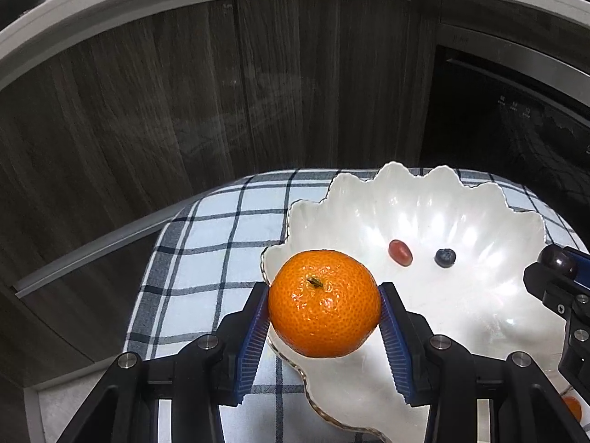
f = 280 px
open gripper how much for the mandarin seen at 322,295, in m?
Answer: 0.042 m
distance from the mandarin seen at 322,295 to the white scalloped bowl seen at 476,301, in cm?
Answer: 21.9 cm
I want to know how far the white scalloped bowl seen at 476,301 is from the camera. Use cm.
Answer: 24.3 cm
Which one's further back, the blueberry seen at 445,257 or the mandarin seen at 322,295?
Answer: The blueberry
